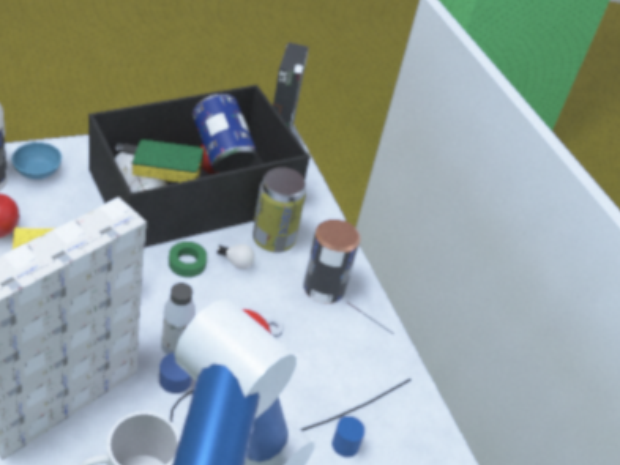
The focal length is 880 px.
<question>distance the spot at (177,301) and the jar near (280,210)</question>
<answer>0.25 m</answer>
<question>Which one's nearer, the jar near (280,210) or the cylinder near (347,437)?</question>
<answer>The cylinder</answer>
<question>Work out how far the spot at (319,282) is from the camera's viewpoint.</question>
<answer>1.31 m</answer>
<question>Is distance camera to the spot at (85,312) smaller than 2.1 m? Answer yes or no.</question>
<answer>Yes</answer>
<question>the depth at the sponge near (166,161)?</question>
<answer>1.35 m</answer>
